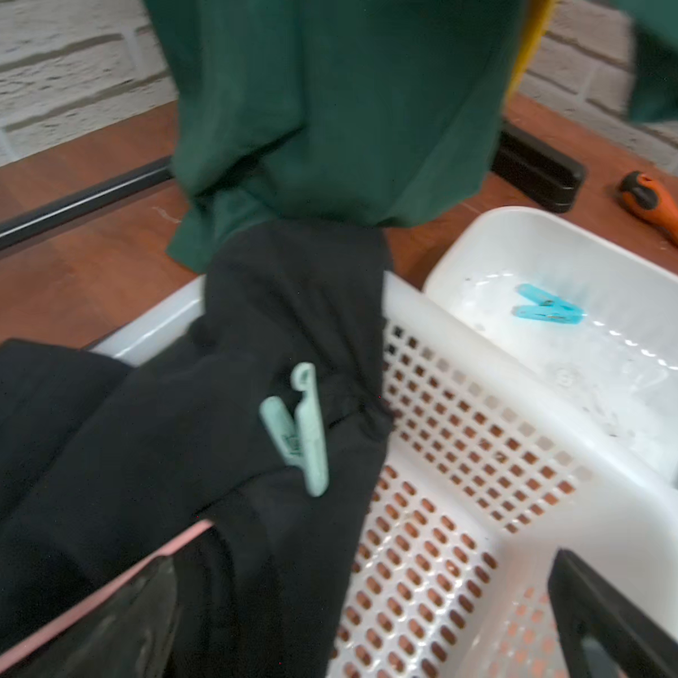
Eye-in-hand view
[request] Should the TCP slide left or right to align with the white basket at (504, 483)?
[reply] right
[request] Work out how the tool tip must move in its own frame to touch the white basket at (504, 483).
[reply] 3.3 inches to the right, 3.2 inches down, 4.2 inches forward
